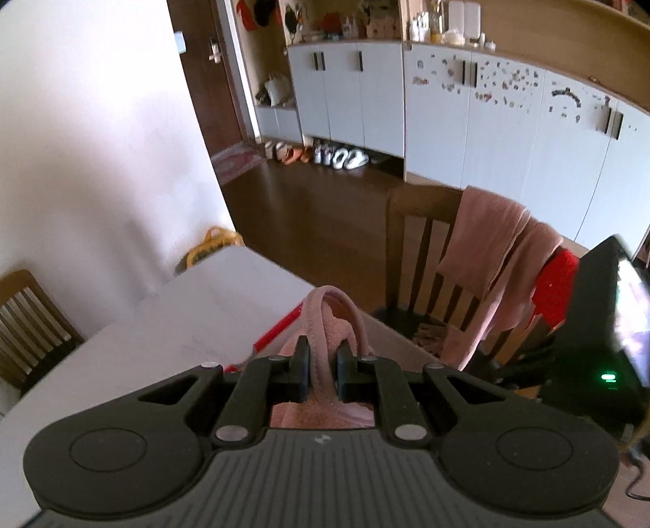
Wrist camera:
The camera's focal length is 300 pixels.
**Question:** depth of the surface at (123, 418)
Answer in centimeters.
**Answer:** 5.4 cm.

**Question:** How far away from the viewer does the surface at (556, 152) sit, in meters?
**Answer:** 1.141 m.

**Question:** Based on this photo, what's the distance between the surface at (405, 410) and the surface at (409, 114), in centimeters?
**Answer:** 191.3 cm.

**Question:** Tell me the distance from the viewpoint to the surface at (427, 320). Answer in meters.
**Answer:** 0.761 m.

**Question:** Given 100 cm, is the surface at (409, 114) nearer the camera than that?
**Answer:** Nope.

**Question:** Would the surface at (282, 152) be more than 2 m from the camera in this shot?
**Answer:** Yep.

